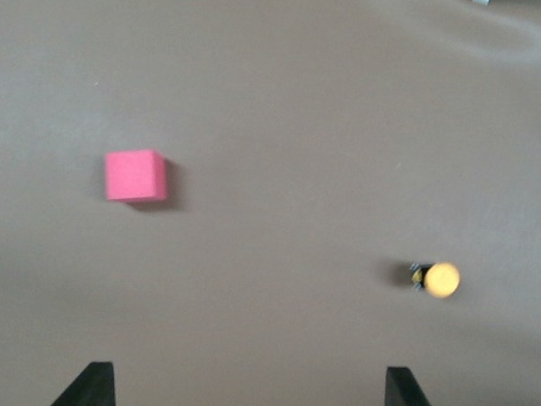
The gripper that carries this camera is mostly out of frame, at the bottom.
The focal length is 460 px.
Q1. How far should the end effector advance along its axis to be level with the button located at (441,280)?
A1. Close to 14.0 in.

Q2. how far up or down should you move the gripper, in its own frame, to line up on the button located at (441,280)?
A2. Move 1.6 in down.

